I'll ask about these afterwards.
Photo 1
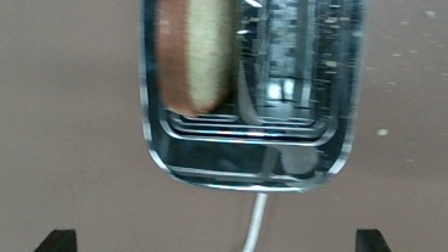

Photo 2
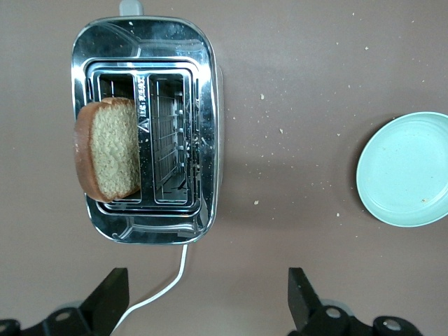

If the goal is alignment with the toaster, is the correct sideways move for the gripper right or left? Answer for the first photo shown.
right
